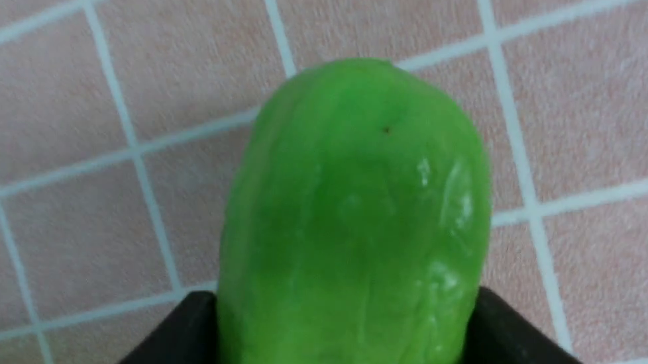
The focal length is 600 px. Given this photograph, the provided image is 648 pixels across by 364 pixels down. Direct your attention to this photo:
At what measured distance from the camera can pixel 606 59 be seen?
4.62 inches

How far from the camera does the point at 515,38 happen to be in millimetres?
120

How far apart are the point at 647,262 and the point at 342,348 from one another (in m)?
0.071

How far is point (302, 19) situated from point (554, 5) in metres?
0.050

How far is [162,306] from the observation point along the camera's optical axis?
0.481ft

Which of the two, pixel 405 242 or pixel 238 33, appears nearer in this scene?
pixel 405 242

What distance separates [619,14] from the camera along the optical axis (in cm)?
11.6

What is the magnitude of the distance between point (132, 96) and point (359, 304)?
0.256ft

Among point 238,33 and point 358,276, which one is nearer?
point 358,276

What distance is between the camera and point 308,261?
0.289ft

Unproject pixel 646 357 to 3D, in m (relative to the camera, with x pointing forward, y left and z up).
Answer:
(0.125, -0.066, -0.036)

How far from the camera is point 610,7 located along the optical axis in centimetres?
11.6

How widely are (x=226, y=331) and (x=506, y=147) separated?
0.221 feet

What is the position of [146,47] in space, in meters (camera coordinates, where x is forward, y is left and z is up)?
(0.133, 0.039, 0.030)

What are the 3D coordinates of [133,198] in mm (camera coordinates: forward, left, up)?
(142, 45, -4)

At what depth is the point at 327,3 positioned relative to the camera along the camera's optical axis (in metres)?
0.125

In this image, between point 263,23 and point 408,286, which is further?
point 263,23

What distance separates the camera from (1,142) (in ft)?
0.477

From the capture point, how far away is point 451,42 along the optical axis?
12.3cm

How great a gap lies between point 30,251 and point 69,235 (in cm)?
1.2

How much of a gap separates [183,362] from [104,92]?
73 mm
